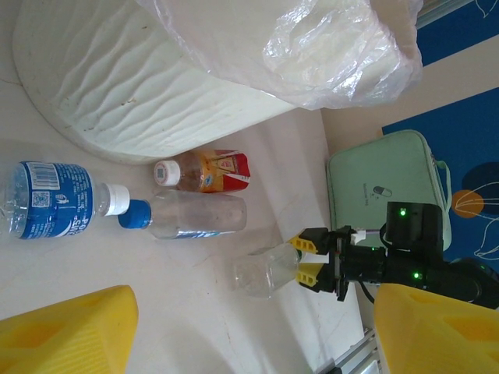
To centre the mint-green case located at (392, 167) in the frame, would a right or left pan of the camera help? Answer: right
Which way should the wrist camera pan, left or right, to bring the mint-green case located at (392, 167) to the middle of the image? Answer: right
